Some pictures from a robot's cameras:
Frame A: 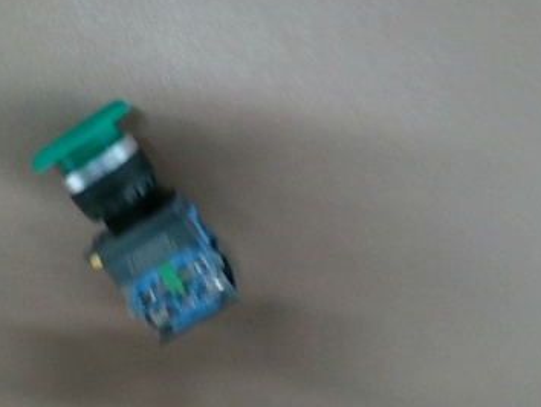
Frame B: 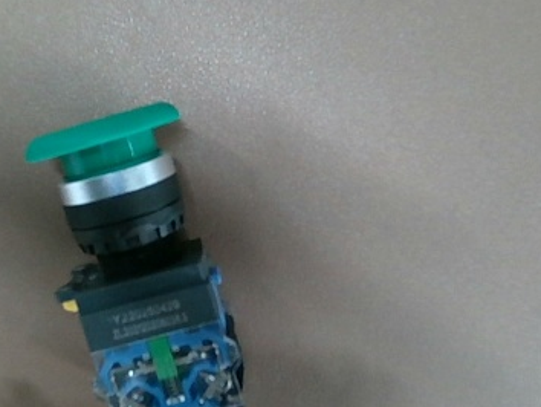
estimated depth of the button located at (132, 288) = 14 cm
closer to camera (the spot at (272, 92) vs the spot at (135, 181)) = the spot at (135, 181)
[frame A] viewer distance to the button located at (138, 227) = 19 cm
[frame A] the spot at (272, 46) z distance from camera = 21 cm
